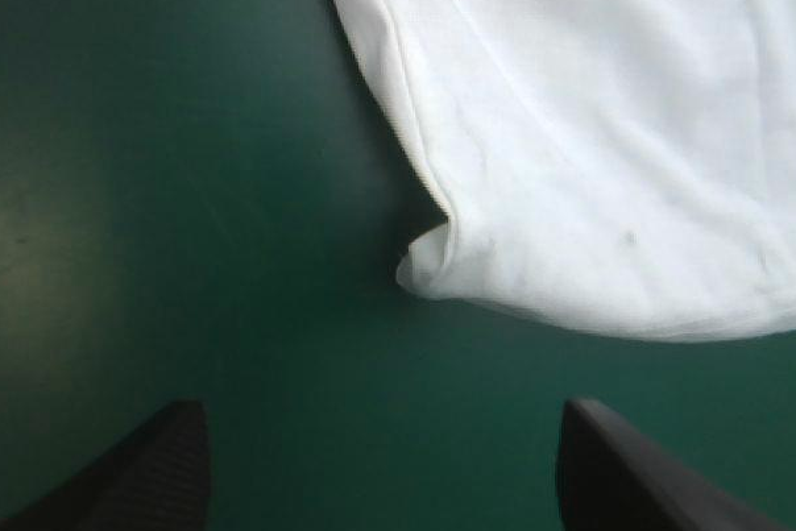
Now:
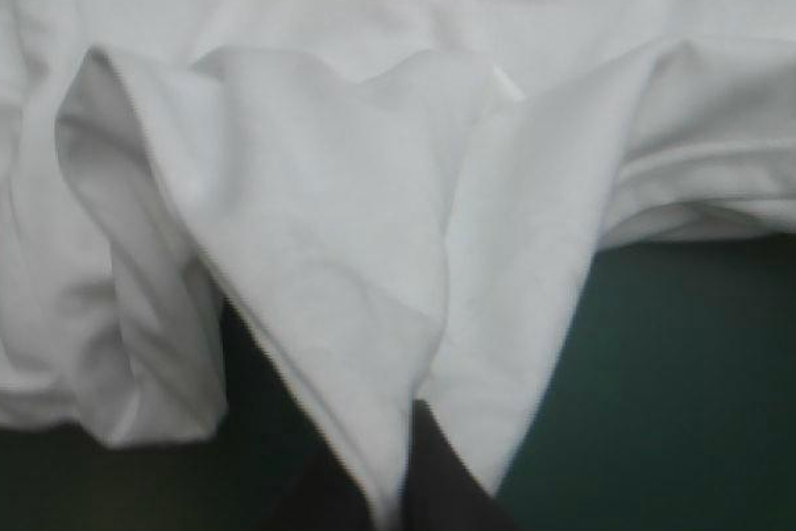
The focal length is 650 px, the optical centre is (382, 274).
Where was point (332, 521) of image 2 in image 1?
on the gripper
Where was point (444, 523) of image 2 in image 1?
on the gripper
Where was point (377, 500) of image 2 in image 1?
moved
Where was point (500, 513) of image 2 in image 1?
on the gripper
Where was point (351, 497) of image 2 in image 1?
on the gripper
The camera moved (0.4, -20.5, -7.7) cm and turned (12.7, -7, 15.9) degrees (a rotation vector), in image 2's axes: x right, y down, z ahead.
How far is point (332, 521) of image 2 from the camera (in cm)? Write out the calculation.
Match in image 1: it moves with the camera, so can't triangulate
Estimated depth: about 7.8 cm
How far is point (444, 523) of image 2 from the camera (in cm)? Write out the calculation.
Match in image 1: it moves with the camera, so can't triangulate
Estimated depth: about 7.7 cm
